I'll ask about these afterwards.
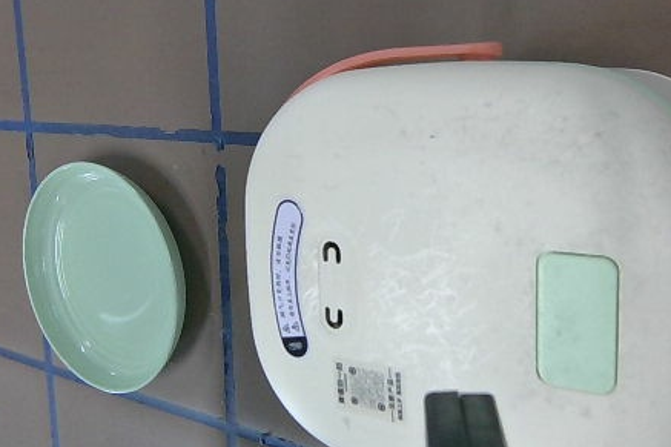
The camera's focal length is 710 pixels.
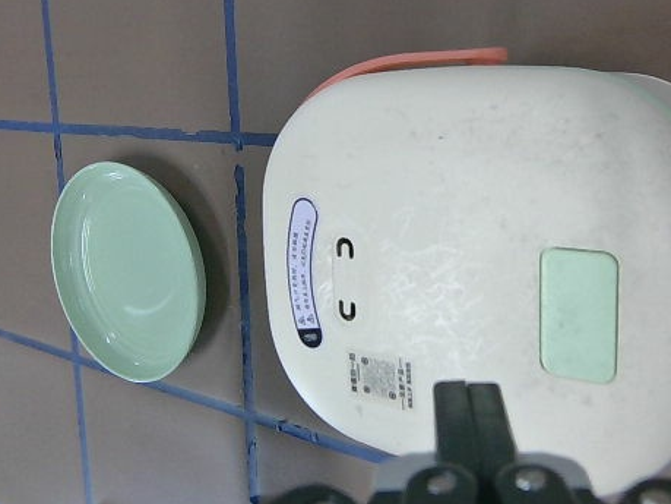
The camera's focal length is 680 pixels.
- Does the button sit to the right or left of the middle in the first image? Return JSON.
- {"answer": "right"}
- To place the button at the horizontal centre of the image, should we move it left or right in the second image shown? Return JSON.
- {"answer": "left"}
